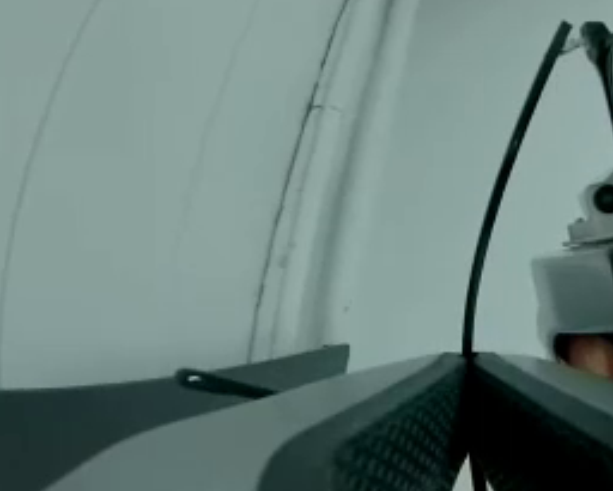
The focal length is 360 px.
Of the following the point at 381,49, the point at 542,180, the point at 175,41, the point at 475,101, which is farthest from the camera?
the point at 381,49

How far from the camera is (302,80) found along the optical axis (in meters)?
0.870

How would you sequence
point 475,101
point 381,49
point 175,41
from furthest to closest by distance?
point 381,49 → point 475,101 → point 175,41

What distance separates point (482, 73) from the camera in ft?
3.001

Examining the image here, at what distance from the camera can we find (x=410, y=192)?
100.4cm

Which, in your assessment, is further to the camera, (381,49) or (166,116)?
(381,49)

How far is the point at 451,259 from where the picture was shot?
916 millimetres

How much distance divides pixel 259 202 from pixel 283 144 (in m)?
0.150

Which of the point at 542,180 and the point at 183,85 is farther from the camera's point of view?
the point at 542,180

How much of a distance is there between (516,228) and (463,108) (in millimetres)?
399

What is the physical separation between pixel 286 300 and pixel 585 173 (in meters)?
0.824

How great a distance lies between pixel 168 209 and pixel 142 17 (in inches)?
12.45

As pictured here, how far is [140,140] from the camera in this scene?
601 mm

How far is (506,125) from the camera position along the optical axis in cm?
86.1

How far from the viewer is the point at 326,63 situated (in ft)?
2.990

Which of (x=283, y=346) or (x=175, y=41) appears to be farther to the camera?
(x=283, y=346)

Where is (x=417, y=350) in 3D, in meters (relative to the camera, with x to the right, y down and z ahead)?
(0.280, 0.291, 0.942)

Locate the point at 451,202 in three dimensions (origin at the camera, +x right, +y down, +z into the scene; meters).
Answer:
(0.388, -0.114, 0.933)

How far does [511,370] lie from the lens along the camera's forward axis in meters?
0.089

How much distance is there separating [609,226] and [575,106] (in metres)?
0.907

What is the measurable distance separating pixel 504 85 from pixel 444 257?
55.0 centimetres

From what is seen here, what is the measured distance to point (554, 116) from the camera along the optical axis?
2.572ft

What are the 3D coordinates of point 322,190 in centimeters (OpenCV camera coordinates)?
(3.4, -13.1, 88.7)
